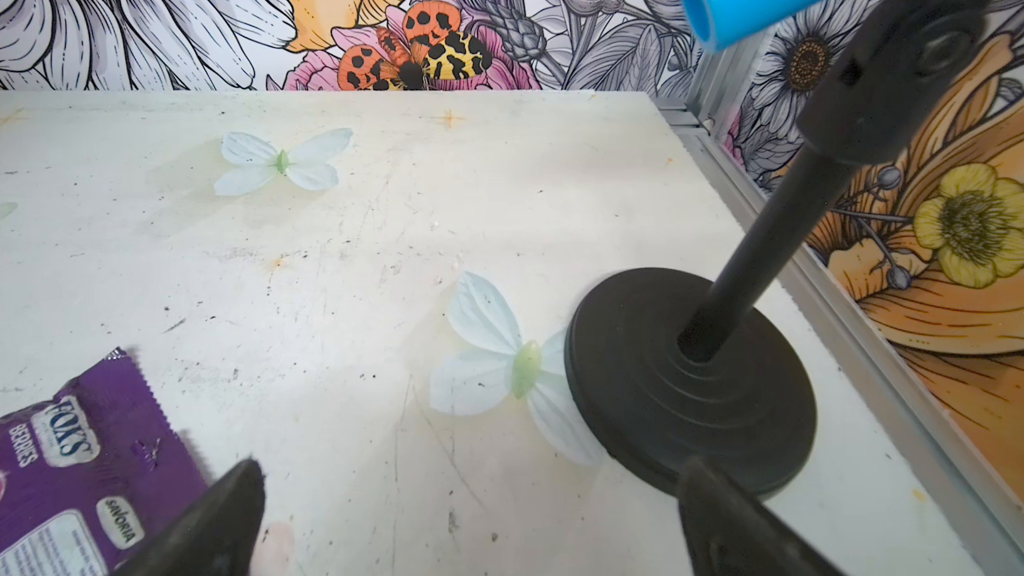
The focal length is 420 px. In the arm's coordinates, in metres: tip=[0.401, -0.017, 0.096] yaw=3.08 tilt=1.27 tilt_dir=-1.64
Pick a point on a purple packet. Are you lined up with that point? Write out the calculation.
Purple packet: pixel (39, 497)
Where the gripper would land if lowered vertically: (463, 574)
Offset right in the picture ≈ -0.151 m
Offset up in the picture ≈ 0.017 m
Picture right, in the arm's axes = (cos(yaw), sin(yaw)) = (cos(3.08), sin(3.08)) = (-0.998, 0.062)
Picture up, in the arm's axes = (-sin(yaw), cos(yaw)) = (-0.062, -0.998)
Move = offset right × picture right + offset up × picture up = -0.151 × (-0.998, 0.062) + 0.017 × (-0.062, -0.998) = (0.150, -0.026) m
Target = tip + move = (0.401, -0.017) + (0.150, -0.026) = (0.551, -0.043) m
Length of the move = √(0.150² + (-0.026)²) = 0.152 m
Lined up (within 0.02 m)? 0.152 ≥ 0.02, so no
